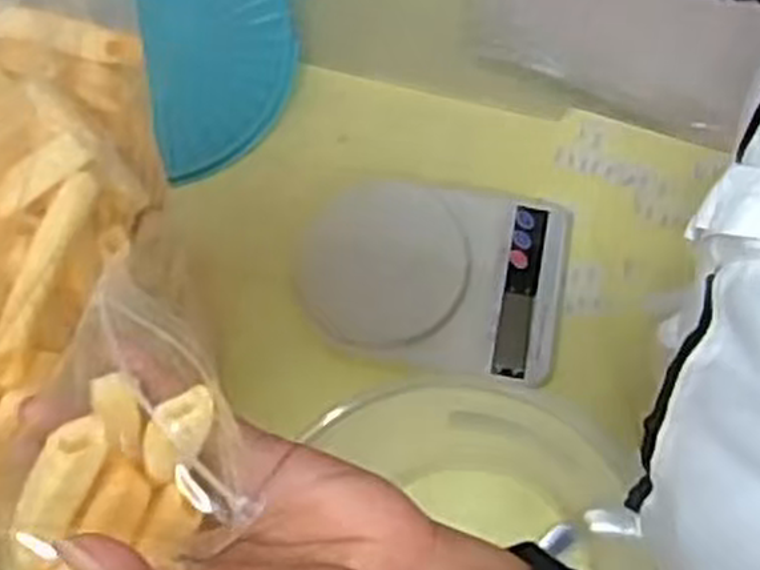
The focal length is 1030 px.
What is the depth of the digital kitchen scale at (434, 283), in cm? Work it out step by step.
Edges: (297, 257), (562, 299)
True size ≈ 18.4 cm
Apparent size = √((562 - 297)² + (299 - 257)²) = 268 px
Depth = focal length · true size / apparent size = 1030 · 18.4 / 268 = 70.7 cm
